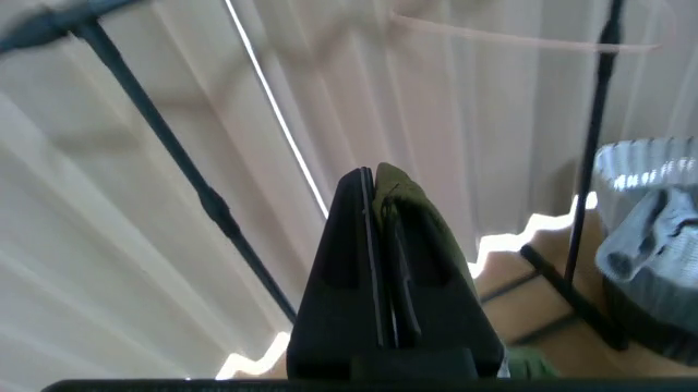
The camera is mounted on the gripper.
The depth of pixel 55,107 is 599 millimeters.
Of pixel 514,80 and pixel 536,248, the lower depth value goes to pixel 514,80.
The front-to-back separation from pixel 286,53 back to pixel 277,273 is 345 millimeters.
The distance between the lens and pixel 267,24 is 620 millimeters.
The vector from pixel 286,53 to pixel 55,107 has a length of 404 millimeters.
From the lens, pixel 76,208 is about 730 millimeters away.
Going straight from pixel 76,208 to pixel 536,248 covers 1311 millimeters.
